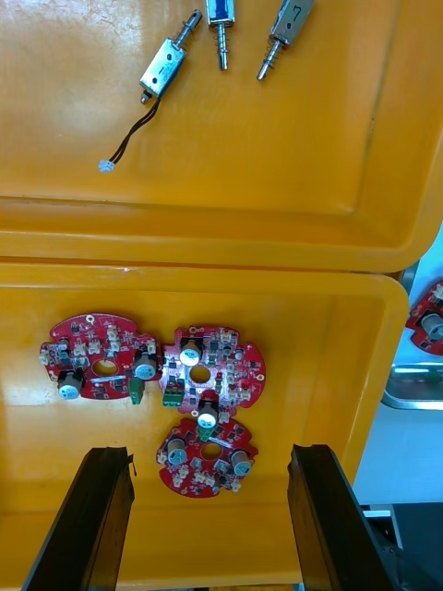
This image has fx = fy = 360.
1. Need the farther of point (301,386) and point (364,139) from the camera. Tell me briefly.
Looks like point (301,386).
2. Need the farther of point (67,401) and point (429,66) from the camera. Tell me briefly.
Looks like point (67,401).
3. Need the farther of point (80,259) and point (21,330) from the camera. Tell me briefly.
Looks like point (21,330).
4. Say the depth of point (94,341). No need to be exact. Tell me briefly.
Roughly 0.27 meters.
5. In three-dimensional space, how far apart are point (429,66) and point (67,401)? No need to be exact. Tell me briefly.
Just about 0.35 meters.
